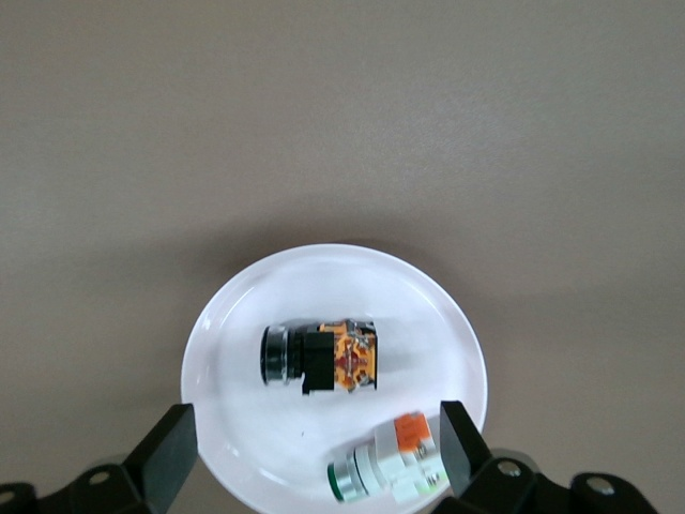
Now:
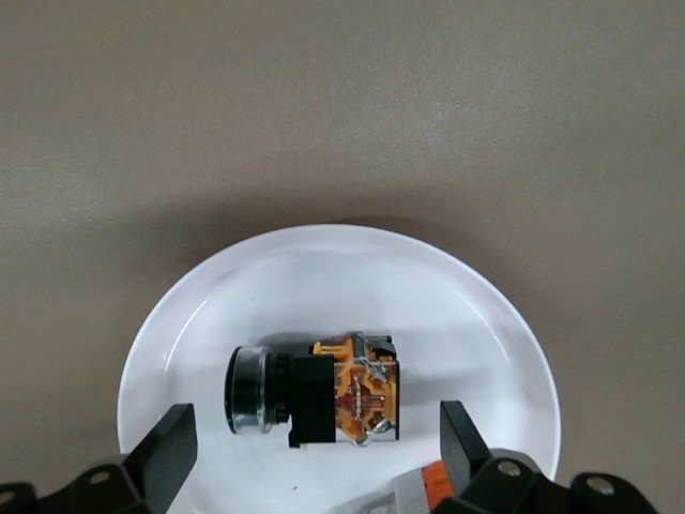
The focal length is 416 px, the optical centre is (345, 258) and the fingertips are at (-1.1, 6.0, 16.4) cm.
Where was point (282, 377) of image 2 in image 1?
[298, 346]
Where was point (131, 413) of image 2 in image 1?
[190, 375]
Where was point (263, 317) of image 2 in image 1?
[285, 306]
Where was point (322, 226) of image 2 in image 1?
[328, 245]
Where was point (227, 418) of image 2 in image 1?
[262, 373]
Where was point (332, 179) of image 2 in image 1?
[335, 212]
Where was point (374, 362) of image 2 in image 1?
[360, 335]
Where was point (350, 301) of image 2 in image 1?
[346, 296]
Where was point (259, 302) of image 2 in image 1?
[282, 296]
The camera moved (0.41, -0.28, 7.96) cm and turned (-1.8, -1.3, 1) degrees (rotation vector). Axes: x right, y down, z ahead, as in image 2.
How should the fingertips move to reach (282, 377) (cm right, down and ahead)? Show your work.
Match in image 1: (298, 346)
Lens distortion: small
Without the rotation = (298, 346) rotated by (1.8, 1.3, -1) degrees = (309, 333)
Parallax in y = 333 - 377 = -44 px
Pixels from centre = 333 - 258 = 75 px
Depth = (focal length × move down - pixels from centre × move ahead) / parallax = (416 × (-0.28) - 75 × 7.96) / (-44) = (-116.48 - 597) / (-44) = -713.48 / (-44) = 16.2 cm
Right of the camera = (x - centre x) × depth / focal length = (282 - 345) × 16.2 / 416 = -2.5 cm
Down from the camera = (y - centre y) × depth / focal length = (377 - 258) × 16.2 / 416 = 4.6 cm
Offset = (right, down, depth) - fingertips = (-2.5, 4.6, 16.2) - (-1.1, 6.0, 16.4) = (-1.4, -1.4, -0.2) cm
Between the fingers? maybe
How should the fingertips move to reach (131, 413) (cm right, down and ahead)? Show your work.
Match in image 1: (190, 375)
Lens distortion: small
Without the rotation = (190, 375) rotated by (1.8, 1.3, -1) degrees = (204, 363)
Parallax in x = 204 - 131 = 73 px
Pixels from centre = 204 - 345 = -141 px
Depth = (focal length × move right - pixels from centre × move ahead) / parallax = (416 × 0.41 - (-141) × 7.96) / 73 = (170.56 - (-1122.36)) / 73 = 1292.92 / 73 = 17.7 cm
Right of the camera = (x - centre x) × depth / focal length = (131 - 345) × 17.7 / 416 = -9.1 cm
Down from the camera = (y - centre y) × depth / focal length = (413 - 258) × 17.7 / 416 = 6.6 cm
Offset = (right, down, depth) - fingertips = (-9.1, 6.6, 17.7) - (-1.1, 6.0, 16.4) = (-8.0, 0.6, 1.3) cm
Between the fingers? no
